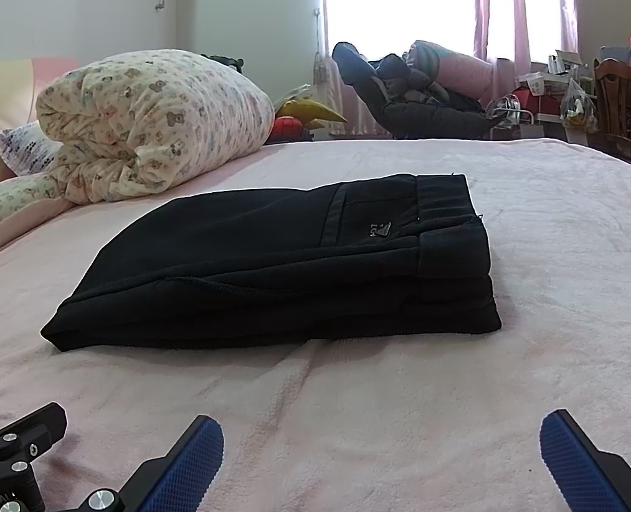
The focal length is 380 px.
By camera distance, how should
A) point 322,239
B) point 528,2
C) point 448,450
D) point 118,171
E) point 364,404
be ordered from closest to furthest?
point 448,450
point 364,404
point 322,239
point 118,171
point 528,2

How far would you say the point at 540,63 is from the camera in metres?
2.02

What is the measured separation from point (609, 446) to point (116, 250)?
1.224 feet

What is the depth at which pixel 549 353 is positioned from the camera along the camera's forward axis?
177mm

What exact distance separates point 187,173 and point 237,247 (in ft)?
1.90

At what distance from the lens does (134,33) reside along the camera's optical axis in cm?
184.7

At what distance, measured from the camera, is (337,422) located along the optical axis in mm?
160

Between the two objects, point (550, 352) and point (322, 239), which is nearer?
point (550, 352)

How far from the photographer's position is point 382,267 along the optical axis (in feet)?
0.69

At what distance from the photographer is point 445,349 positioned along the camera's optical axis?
0.20 m

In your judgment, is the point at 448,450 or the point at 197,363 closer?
the point at 448,450

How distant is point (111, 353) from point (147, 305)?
0.05 metres

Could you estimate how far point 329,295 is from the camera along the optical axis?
21.5 cm

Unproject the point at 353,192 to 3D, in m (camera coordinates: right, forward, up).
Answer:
(0.031, 0.326, 0.055)

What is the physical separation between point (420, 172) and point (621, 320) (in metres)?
0.56

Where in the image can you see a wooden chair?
(617, 101)

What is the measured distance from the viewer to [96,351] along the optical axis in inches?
9.25

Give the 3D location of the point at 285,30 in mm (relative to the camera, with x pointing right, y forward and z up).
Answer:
(-258, 2238, 1498)
